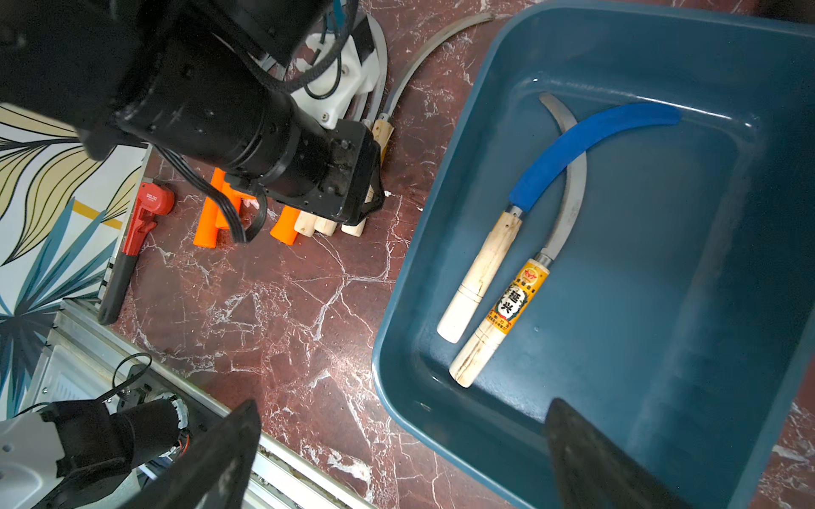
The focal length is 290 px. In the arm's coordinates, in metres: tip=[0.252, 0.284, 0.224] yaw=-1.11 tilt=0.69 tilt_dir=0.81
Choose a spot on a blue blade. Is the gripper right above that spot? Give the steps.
Blue blade: pixel (618, 119)
Where the gripper would land: (457, 342)
Error right in the picture ≈ 0.154 m
Error up in the picture ≈ 0.193 m
Picture right, in the arm's axes = (cos(yaw), sin(yaw)) = (cos(-1.11), sin(-1.11)) = (0.445, -0.896)
Picture up, in the arm's axes = (-sin(yaw), cos(yaw)) = (0.896, 0.445)
Move = error right × picture right + error up × picture up = 0.154 × (0.445, -0.896) + 0.193 × (0.896, 0.445) = (0.241, -0.052) m
Goal = tip + move = (0.252, 0.284) + (0.241, -0.052) = (0.493, 0.232) m
Length of the move = √(0.241² + (-0.052)²) = 0.247 m
Lined up (within 0.02 m)? 0.247 ≥ 0.02, so no
